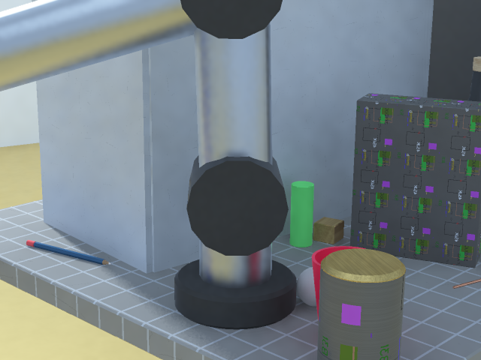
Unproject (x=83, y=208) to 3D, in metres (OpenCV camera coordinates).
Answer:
(-0.202, 0.037, 1.097)

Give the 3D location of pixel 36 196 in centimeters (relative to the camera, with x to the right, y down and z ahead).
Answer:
(-90.2, 7.1, 375.5)

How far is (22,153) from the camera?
4.520 m

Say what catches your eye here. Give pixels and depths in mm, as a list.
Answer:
- block (328, 230): 1110 mm
- cylinder (301, 214): 1087 mm

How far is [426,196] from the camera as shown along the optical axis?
1.036 m

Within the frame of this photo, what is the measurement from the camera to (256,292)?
2.846 ft

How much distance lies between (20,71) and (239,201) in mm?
253

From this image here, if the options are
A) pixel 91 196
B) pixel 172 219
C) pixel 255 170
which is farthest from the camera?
pixel 91 196

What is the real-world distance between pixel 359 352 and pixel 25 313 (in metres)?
2.000

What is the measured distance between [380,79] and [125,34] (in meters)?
0.499

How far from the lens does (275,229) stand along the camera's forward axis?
2.767 ft

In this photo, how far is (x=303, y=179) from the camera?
1147 millimetres

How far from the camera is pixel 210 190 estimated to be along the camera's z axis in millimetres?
830

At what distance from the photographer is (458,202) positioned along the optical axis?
1.022 m

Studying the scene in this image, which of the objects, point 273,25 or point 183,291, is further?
point 273,25

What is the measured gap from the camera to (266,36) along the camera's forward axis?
828mm

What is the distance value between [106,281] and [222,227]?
209 millimetres

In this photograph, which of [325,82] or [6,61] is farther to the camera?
[325,82]
